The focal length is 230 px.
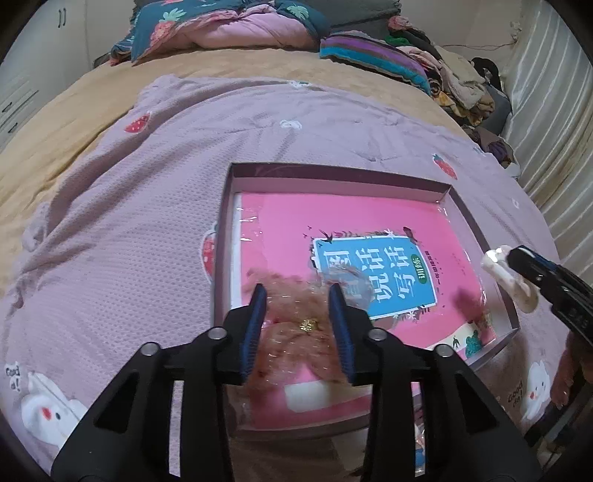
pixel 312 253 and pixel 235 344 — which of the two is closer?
pixel 235 344

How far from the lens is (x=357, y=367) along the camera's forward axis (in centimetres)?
6.4

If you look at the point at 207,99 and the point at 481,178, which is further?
the point at 481,178

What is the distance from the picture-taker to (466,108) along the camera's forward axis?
1092 mm

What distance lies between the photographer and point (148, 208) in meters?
0.195

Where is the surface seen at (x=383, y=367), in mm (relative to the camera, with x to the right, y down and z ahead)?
(27, 42, 60)

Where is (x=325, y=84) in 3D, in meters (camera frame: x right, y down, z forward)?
(0.081, -0.418, 0.525)

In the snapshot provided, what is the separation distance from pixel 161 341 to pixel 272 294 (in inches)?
3.73

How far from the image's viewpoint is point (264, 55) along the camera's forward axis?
27.48 inches

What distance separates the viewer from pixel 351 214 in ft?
0.799

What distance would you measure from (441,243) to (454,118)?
5.388 ft

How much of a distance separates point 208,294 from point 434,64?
5.900ft

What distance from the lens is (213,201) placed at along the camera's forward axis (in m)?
0.216

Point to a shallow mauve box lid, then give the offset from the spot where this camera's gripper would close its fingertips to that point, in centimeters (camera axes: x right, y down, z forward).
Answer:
(333, 174), offset (4.0, -10.2, 10.9)

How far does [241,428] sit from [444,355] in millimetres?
134

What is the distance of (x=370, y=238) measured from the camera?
0.226 meters

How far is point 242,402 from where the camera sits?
0.405 ft

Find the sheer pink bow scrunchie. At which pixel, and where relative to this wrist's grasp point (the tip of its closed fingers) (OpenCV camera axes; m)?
[297, 334], offset (0.001, 0.030, 0.012)

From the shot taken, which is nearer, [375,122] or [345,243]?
[345,243]
